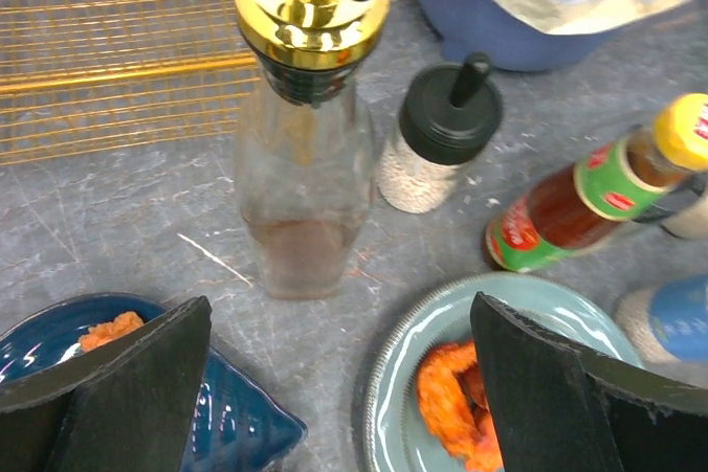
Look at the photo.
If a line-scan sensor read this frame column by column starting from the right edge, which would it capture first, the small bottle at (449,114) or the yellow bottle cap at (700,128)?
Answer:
The yellow bottle cap.
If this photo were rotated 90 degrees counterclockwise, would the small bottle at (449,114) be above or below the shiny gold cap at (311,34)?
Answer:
Above.
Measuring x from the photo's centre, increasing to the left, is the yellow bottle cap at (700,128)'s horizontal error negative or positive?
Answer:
Negative.
